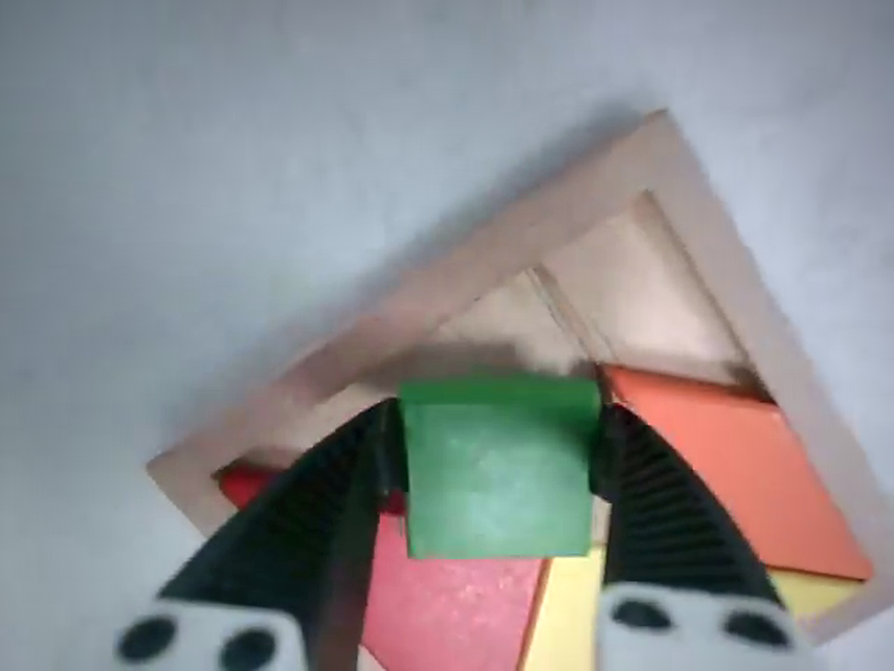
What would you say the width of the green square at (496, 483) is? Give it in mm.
I'd estimate 34 mm.
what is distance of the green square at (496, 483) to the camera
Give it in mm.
Its depth is about 118 mm.
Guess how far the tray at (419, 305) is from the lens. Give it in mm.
The tray at (419, 305) sits about 117 mm away.
